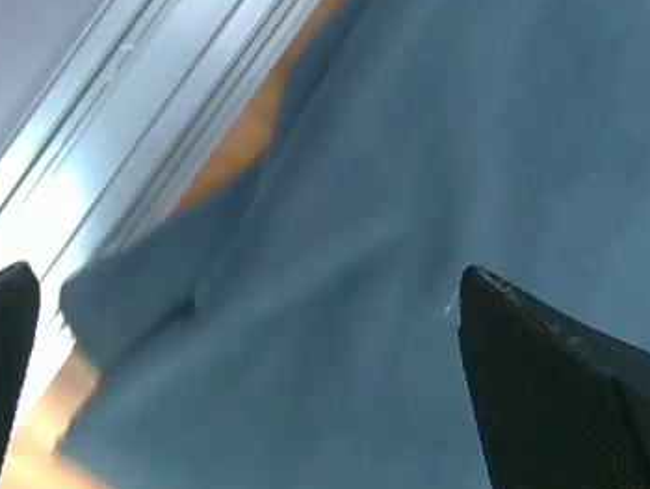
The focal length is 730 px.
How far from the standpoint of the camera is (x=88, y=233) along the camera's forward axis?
214 millimetres

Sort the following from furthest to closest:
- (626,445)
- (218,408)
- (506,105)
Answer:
1. (506,105)
2. (218,408)
3. (626,445)

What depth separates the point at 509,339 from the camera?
127 mm

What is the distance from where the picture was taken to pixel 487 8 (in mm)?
221

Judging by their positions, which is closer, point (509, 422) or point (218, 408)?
point (509, 422)

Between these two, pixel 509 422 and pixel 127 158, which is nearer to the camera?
pixel 509 422

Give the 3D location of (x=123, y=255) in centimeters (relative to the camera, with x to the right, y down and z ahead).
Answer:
(-5.7, 0.3, 20.0)

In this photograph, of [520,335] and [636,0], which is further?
[636,0]

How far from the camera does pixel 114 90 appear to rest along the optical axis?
0.210m

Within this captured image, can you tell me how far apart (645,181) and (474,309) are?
0.120 meters

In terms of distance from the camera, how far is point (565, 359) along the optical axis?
10.5 centimetres

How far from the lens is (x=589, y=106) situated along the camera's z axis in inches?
9.09

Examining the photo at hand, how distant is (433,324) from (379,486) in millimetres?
48

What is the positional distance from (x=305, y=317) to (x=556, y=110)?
0.332 feet

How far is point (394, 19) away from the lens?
0.214 meters

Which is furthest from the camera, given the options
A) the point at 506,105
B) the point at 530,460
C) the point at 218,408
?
the point at 506,105

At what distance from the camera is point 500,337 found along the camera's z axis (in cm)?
13.1

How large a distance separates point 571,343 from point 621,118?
147mm

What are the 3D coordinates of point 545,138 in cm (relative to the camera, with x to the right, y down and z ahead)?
(6.7, -3.3, 22.8)

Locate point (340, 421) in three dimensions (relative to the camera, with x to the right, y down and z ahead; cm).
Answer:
(0.4, 4.9, 20.8)

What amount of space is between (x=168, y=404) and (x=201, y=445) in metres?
0.015

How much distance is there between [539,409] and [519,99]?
0.133 m

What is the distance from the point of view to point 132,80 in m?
0.212
